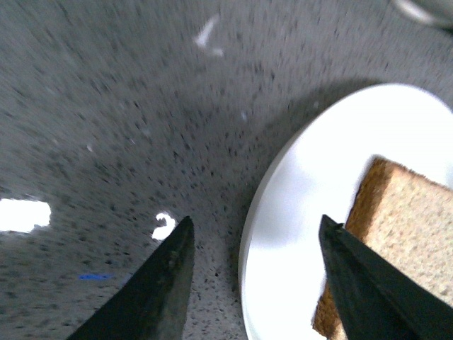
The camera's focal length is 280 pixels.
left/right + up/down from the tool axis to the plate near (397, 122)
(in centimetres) 9.6 centimetres right, 0.8 centimetres up
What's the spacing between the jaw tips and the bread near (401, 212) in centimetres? 10.1 centimetres
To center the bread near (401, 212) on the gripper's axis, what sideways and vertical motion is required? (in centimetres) 8.6 centimetres right, 2.8 centimetres down
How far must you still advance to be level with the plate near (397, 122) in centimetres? 8.7 centimetres
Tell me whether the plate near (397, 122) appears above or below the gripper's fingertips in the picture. above
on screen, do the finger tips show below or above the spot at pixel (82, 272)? above
